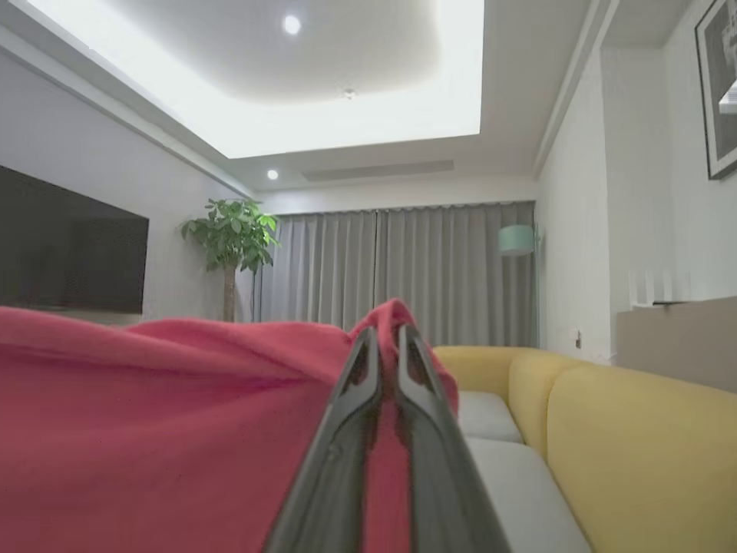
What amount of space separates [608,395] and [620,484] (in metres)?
0.25

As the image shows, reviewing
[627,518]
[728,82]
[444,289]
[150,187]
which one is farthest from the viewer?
[444,289]

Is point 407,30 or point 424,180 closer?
point 407,30

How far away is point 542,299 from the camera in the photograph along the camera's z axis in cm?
315.9

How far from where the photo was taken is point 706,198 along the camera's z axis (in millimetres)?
1352

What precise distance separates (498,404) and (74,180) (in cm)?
291.7

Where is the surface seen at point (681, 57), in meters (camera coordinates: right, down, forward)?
(1.303, -0.918, 1.543)

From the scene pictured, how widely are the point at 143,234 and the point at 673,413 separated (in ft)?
10.10

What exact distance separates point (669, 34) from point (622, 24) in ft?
0.76

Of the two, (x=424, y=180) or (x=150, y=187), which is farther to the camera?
(x=424, y=180)

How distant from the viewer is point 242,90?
2752mm

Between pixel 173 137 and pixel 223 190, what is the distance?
69.8 cm

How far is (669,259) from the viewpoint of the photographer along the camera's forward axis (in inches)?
61.00

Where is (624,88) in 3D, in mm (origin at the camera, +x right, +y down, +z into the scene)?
(1169, -859, 1718)

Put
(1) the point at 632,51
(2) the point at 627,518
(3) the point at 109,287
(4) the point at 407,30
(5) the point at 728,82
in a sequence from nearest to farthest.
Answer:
(2) the point at 627,518
(5) the point at 728,82
(1) the point at 632,51
(4) the point at 407,30
(3) the point at 109,287

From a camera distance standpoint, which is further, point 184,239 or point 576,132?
point 184,239

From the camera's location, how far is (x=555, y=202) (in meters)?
2.76

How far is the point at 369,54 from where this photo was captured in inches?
92.58

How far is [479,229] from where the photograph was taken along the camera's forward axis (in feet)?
12.06

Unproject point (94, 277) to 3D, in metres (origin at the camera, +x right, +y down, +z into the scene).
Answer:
(-1.696, 0.009, 2.393)

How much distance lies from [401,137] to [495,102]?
0.82 meters

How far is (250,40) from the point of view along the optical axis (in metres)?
2.30

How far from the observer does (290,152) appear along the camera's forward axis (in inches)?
135.06
